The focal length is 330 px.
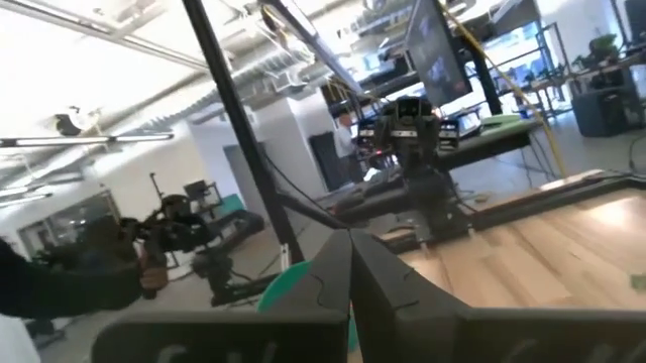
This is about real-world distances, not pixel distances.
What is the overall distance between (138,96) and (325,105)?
2.64 m

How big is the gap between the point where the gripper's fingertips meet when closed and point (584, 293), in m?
0.45

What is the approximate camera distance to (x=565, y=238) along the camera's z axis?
54.9cm

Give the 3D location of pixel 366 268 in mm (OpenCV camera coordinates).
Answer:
(11, 20, 77)

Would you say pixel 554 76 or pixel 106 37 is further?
pixel 554 76

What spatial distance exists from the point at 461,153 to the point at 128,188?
191.20 inches

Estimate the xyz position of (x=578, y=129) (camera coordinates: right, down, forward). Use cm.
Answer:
(328.4, -68.1, 410.6)

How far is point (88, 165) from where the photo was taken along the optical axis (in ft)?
14.84

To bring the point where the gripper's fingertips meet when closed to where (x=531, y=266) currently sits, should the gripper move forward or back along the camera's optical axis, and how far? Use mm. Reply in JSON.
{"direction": "forward", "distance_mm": 400}

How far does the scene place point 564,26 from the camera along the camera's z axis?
3.90 metres

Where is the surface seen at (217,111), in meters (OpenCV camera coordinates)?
(-1.579, -1.102, 5.010)

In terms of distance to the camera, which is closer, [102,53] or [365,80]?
[102,53]

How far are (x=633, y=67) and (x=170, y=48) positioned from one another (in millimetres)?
5124

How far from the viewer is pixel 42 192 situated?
4349 millimetres

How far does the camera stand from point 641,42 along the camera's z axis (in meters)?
3.27

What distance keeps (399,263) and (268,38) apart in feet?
15.47

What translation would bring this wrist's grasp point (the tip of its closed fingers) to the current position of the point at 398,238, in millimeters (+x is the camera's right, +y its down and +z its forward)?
(184, 120, 708)

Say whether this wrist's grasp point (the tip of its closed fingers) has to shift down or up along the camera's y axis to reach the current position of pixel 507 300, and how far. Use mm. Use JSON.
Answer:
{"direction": "down", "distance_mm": 145}

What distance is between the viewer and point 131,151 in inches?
184.04

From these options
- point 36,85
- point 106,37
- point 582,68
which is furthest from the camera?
point 582,68

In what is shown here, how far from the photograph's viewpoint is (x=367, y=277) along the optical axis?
0.250ft

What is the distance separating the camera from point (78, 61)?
3.48 metres

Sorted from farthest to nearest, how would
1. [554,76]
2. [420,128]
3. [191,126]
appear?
[191,126]
[554,76]
[420,128]

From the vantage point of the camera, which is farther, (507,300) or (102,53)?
(102,53)

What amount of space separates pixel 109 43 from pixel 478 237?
4.13 m

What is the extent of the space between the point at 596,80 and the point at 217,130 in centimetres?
497.3

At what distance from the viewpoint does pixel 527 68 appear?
167.63 inches
